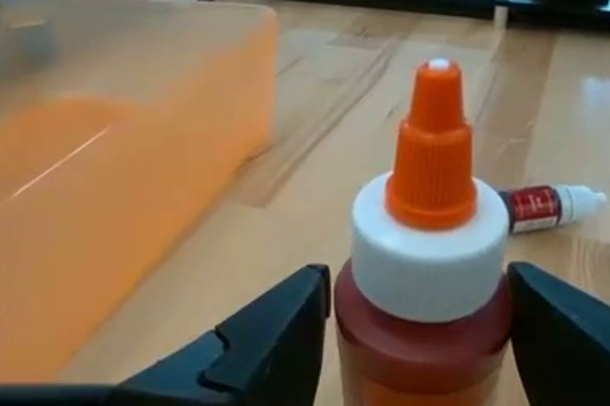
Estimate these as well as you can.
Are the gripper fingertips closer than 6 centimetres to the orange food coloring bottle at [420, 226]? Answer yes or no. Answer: yes
